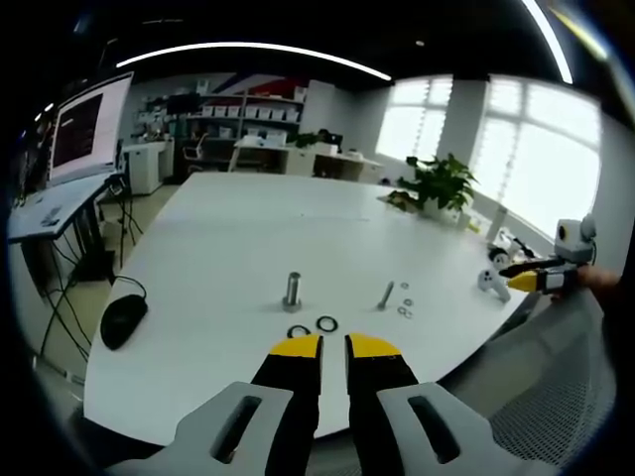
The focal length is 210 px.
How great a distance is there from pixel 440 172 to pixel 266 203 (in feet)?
2.789

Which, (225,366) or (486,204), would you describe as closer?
(225,366)

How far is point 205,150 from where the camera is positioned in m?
4.156

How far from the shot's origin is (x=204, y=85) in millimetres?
3393

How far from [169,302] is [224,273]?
0.420ft

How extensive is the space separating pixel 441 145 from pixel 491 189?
113.1cm

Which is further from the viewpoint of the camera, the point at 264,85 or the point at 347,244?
the point at 264,85

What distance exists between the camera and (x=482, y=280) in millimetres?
498

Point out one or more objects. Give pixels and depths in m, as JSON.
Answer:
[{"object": "white table", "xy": [248, 238], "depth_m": 0.490}]

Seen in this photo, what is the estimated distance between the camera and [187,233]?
443 millimetres

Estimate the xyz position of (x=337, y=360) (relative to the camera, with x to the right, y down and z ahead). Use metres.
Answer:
(0.010, 0.166, 0.260)

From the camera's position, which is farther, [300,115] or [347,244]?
[300,115]

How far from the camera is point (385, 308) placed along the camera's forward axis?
14.63 inches

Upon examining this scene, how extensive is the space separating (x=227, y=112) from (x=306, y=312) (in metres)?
5.597

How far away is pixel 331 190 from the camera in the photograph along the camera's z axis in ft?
3.404

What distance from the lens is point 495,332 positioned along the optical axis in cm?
34.2

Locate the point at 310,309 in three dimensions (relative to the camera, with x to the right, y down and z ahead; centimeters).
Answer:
(-3.4, 11.4, 33.7)

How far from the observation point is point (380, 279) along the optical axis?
45.5 cm
